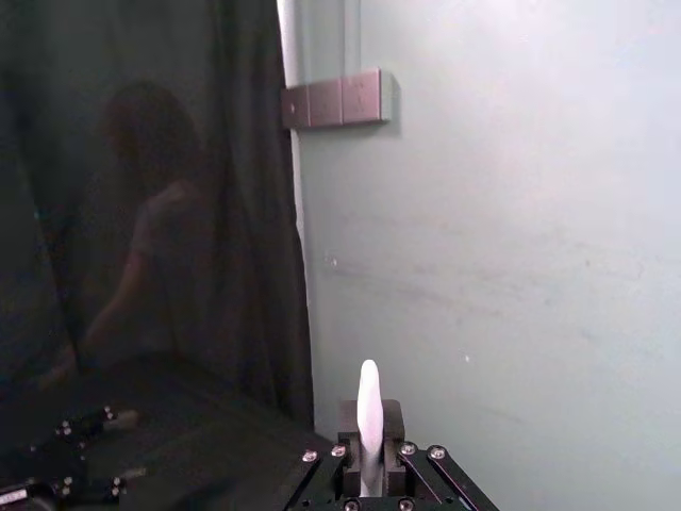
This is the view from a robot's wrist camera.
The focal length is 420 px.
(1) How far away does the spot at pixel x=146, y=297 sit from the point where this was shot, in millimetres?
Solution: 874
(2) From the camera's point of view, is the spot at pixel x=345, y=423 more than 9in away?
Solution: no
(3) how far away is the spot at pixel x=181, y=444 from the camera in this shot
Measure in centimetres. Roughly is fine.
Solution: 61
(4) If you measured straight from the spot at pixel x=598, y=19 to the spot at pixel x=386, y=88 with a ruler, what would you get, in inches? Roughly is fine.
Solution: 13
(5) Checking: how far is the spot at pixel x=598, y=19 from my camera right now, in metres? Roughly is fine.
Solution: 0.54
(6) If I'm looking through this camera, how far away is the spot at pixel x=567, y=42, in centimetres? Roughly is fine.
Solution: 57
